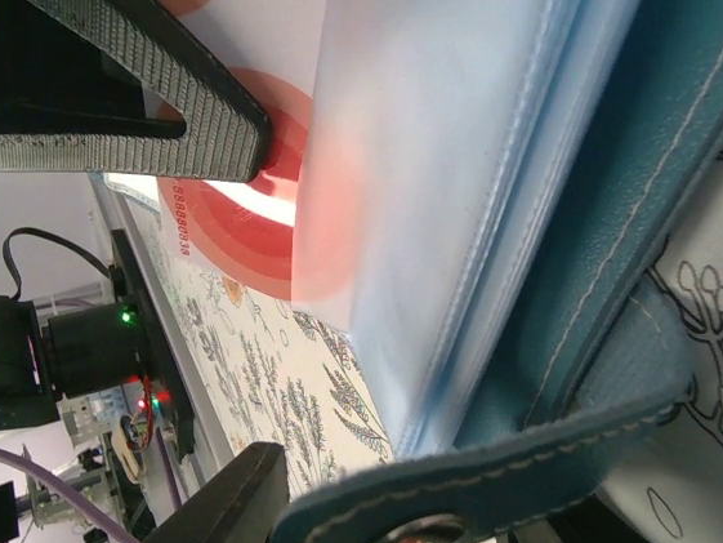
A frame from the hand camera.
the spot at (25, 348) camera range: 372 millimetres
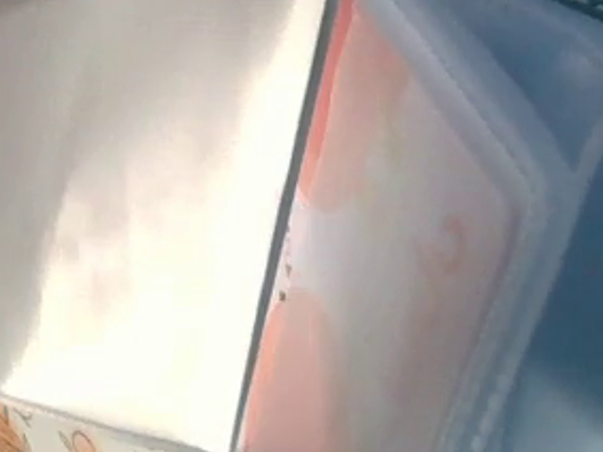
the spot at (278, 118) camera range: 130 millimetres
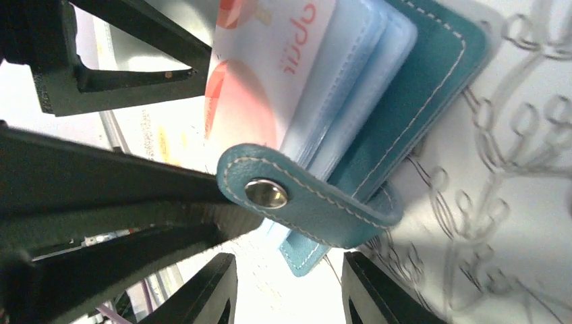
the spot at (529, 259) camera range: 58 millimetres
